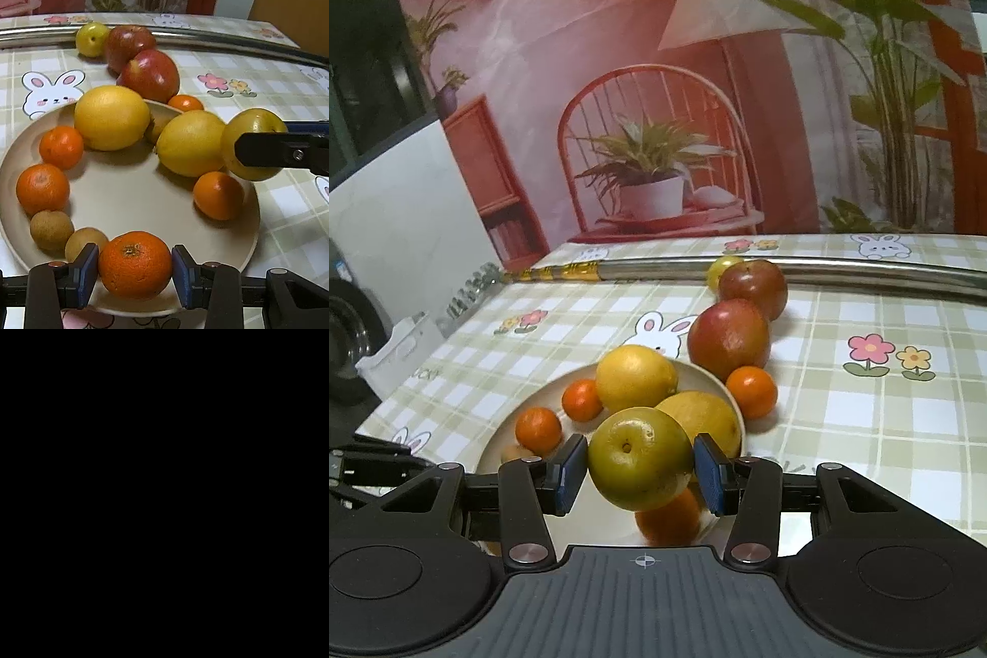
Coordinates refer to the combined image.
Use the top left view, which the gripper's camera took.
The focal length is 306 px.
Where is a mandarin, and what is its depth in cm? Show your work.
Pixel: (135, 266)
Edges: (133, 231), (137, 299)
Size in pixels = √((137 - 133)² + (299 - 231)²) = 68 px
Actual size ≈ 3.2 cm
Depth = focal length × actual size / size in pixels = 306 × 3.2 / 68 = 14.4 cm
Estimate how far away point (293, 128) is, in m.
0.184
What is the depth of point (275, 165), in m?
0.147
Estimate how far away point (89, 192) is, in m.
0.235
